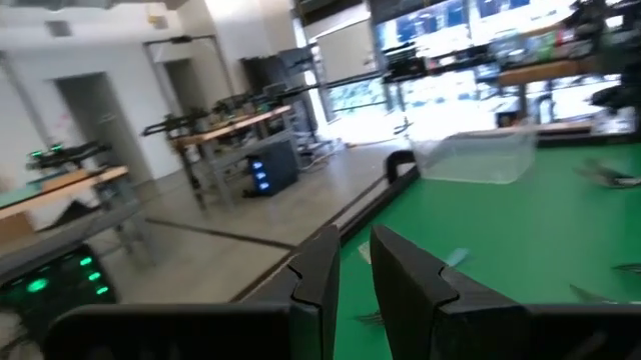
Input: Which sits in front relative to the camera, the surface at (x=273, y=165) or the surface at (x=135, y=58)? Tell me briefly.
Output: The surface at (x=273, y=165) sits closer.
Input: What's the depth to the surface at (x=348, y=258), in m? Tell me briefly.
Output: 0.46 metres from the camera.
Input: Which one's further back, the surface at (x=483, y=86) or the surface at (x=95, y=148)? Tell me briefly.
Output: The more distant is the surface at (x=483, y=86).
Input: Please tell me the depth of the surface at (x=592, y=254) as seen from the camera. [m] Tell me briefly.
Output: About 0.34 metres.
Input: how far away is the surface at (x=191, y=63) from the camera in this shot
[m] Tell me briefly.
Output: I'd estimate 4.29 metres.
